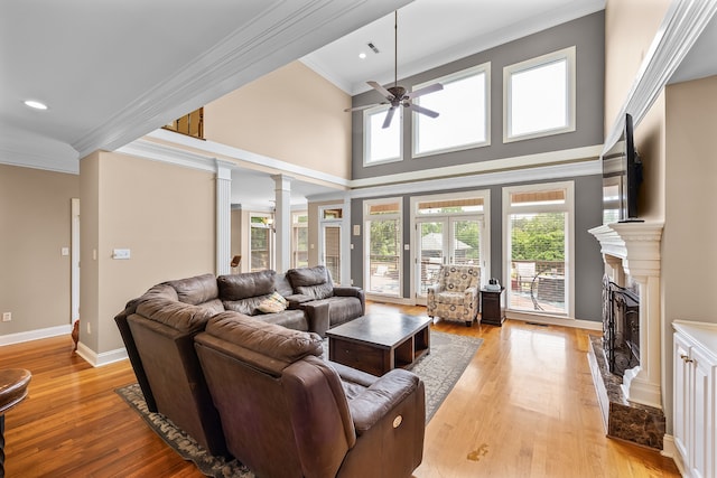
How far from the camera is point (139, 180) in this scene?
3676 mm

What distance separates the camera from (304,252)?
1091 cm

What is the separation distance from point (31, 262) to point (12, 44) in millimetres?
3699

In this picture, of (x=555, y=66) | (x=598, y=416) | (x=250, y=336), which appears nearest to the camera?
(x=250, y=336)

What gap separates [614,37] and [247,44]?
470cm

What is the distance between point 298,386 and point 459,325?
432 cm

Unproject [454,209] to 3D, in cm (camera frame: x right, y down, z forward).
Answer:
(190, -58, 597)

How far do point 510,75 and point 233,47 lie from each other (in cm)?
541

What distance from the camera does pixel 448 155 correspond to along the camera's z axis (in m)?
6.07

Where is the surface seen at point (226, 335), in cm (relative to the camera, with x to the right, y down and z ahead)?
(-65, 48, 149)

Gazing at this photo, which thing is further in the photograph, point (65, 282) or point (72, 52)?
point (65, 282)

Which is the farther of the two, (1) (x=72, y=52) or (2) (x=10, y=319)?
(2) (x=10, y=319)

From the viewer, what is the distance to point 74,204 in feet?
14.7

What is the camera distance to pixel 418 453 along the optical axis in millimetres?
1747

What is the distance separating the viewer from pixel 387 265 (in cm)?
682

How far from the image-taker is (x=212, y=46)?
177 centimetres

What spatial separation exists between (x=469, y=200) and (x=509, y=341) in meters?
2.72

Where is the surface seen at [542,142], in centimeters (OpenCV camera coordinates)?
(313, -163, 512)

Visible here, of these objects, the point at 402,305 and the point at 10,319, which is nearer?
the point at 10,319

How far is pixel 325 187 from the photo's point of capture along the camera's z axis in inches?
266

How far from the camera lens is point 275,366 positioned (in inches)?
48.2

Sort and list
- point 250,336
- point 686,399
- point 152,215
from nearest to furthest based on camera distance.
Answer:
point 250,336, point 686,399, point 152,215

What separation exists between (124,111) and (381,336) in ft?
10.1
